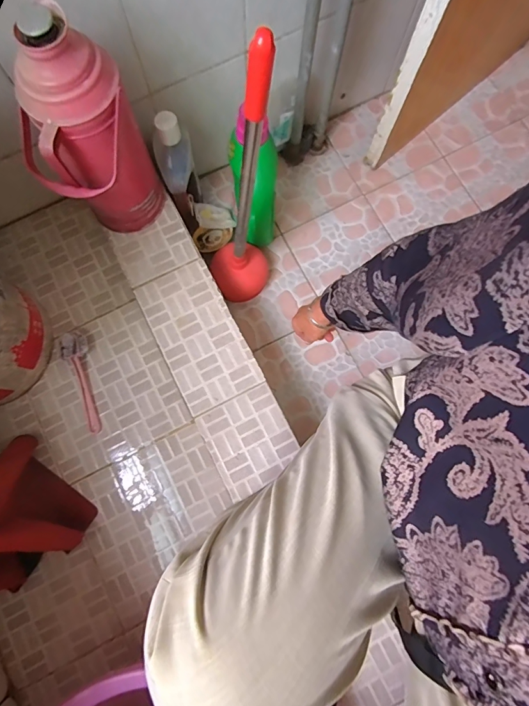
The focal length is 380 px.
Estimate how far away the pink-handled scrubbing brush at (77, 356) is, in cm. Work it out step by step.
Edge pixels: (71, 331), (94, 433)
True size parallel to the image plane ≈ 22.1 cm
Size in pixels = √((94 − 71)² + (433 − 331)²) = 105 px
Distance = focal length × true size ÷ size in pixels = 380 × 22.1 ÷ 105 = 80.0 cm
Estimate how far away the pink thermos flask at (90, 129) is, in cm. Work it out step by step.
Edge pixels: (33, 3), (123, 232)
True size parallel to the image plane ≈ 40.9 cm
Size in pixels = √((123 − 33)² + (232 − 3)²) = 246 px
Distance = focal length × true size ÷ size in pixels = 380 × 40.9 ÷ 246 = 63.2 cm
